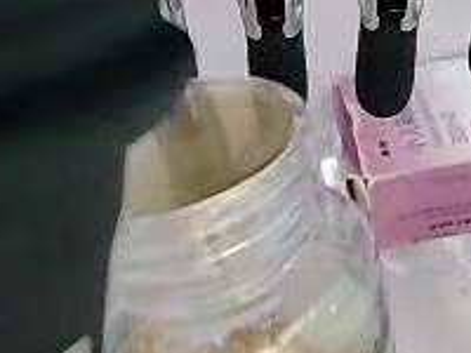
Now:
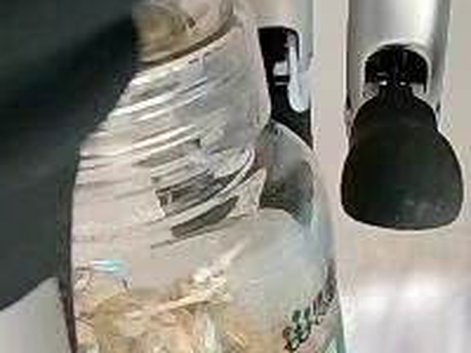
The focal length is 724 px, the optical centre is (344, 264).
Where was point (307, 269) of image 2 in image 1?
moved
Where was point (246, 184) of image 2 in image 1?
moved
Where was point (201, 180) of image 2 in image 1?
moved
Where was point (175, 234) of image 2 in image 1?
moved
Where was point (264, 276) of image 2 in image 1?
moved
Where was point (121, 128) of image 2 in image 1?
moved
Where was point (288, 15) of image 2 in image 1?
moved
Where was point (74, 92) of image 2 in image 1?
on the gripper
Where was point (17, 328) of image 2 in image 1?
on the gripper
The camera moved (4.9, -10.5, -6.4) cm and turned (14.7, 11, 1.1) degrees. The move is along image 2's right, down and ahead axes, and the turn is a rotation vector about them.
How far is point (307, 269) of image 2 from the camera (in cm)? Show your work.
Same point in image 1: it moved, so can't triangulate
Depth ≈ 10.9 cm
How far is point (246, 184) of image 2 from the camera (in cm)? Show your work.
Same point in image 1: it moved, so can't triangulate
Depth ≈ 10.0 cm
